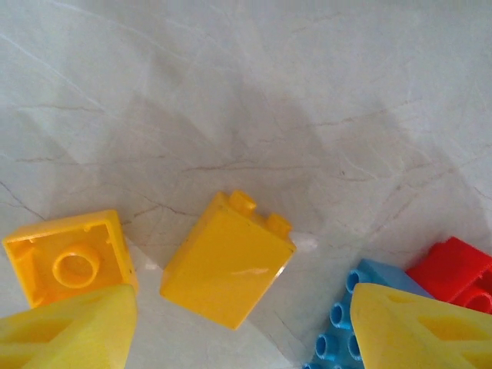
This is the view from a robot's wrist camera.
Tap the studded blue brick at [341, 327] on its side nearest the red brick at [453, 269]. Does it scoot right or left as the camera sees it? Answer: Left.
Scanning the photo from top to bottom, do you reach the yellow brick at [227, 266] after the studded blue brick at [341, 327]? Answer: No.
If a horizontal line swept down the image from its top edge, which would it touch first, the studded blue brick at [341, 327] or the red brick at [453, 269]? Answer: The red brick.
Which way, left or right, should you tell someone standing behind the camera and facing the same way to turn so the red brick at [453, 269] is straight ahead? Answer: Right.
